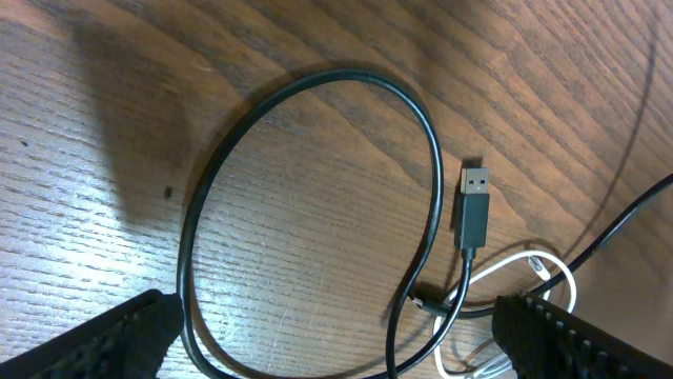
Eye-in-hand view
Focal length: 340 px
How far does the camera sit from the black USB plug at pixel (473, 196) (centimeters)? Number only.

16.4

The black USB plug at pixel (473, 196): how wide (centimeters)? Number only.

1.6

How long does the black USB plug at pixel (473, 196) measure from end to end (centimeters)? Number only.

4.6

